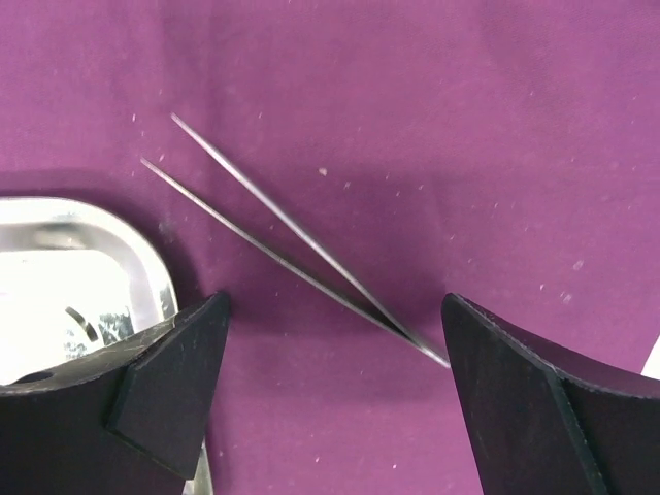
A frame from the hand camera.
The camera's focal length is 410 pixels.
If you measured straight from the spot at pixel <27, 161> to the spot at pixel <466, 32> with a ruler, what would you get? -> 14.0 centimetres
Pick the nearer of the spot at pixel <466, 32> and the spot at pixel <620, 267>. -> the spot at pixel <466, 32>
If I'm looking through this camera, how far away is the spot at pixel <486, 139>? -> 13.2 centimetres
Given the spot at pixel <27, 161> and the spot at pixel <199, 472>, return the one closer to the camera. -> the spot at pixel <27, 161>
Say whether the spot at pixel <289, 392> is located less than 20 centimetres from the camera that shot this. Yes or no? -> yes
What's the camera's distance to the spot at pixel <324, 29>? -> 11.7 centimetres
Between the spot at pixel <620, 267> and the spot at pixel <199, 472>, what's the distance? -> 18.7 centimetres
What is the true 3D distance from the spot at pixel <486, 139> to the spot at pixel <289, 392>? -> 11.9 centimetres
